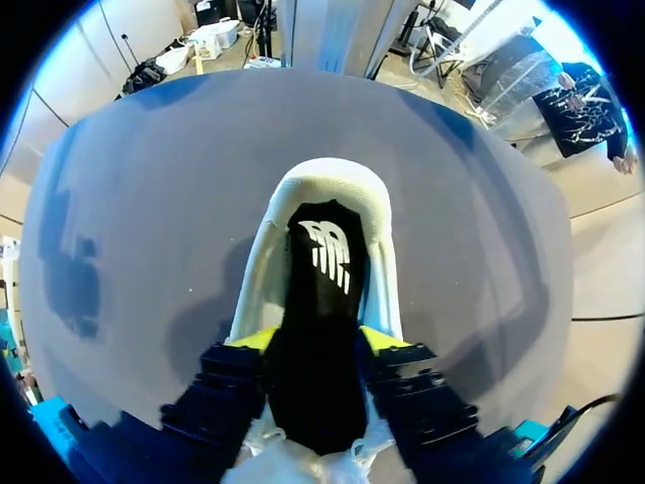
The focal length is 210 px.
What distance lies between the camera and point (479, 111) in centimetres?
135.7

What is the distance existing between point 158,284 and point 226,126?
0.184 m

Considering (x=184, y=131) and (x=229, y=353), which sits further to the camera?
(x=184, y=131)

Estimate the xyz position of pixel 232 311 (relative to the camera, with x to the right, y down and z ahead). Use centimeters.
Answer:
(-7.7, 5.6, 17.0)

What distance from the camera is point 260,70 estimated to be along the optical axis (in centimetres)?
21.7

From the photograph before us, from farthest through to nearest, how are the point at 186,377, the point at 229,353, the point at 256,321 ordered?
the point at 186,377, the point at 256,321, the point at 229,353

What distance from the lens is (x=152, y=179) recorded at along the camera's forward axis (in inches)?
6.95

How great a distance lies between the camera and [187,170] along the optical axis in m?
0.184

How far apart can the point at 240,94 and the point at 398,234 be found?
0.256 metres

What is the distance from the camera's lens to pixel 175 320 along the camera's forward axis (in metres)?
0.159

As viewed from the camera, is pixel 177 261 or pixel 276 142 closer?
pixel 177 261

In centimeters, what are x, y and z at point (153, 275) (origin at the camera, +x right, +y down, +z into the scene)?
(-16.6, 2.9, 16.3)

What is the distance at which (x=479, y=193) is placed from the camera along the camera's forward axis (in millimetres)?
228

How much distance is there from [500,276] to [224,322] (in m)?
0.336

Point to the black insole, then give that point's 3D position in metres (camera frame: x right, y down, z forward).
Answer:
[323, 252], at (0.001, 0.004, 0.133)

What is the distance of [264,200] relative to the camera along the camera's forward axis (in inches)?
7.43

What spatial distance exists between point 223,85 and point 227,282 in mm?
261

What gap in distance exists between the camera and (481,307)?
0.661 feet
